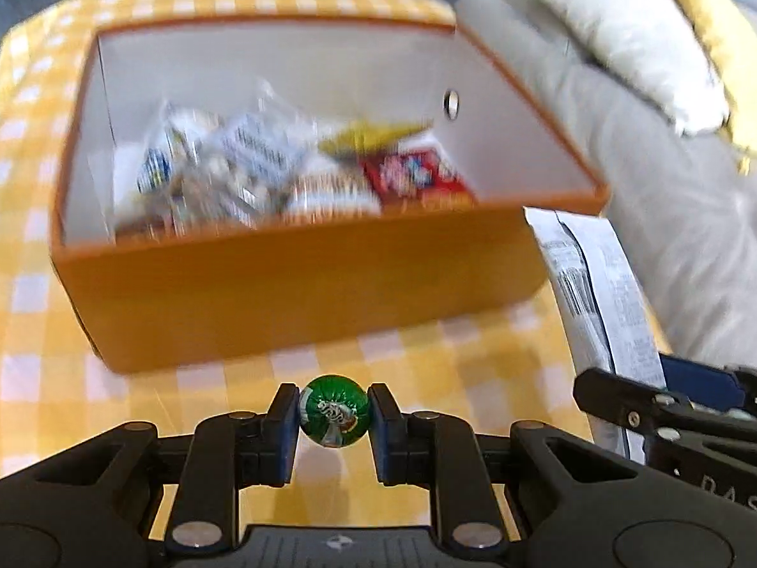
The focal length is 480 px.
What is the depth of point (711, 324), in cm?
44.1
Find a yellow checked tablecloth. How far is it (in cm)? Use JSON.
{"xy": [4, 354], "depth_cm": 24.3}
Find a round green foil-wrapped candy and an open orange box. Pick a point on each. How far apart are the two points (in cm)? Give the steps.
Round green foil-wrapped candy: pixel (335, 410), depth ≈ 13.6 cm
Open orange box: pixel (305, 296), depth ≈ 23.7 cm
Offset in the image plane ≈ 3.4 cm
Depth offset = 23.7 - 13.6 = 10.1 cm
Total distance = sqrt(offset in the image plane^2 + depth offset^2) = sqrt(3.4^2 + 10.1^2) = 10.7 cm
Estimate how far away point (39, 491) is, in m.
0.062
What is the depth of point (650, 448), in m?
0.120
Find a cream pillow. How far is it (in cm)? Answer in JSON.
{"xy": [623, 34], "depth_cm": 60.9}
